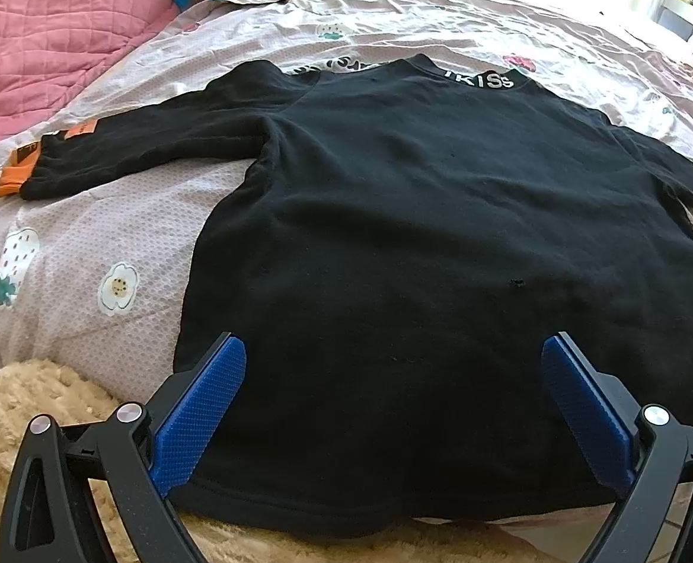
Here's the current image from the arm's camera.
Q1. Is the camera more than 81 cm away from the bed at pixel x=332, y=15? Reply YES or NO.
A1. NO

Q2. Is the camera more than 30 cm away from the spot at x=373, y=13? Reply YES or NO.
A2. YES

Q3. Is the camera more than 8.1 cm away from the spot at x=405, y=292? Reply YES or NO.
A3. YES

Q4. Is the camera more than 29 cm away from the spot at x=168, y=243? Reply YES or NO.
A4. NO

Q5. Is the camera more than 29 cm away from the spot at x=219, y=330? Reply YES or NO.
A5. NO

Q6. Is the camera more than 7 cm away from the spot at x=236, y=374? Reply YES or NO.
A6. YES

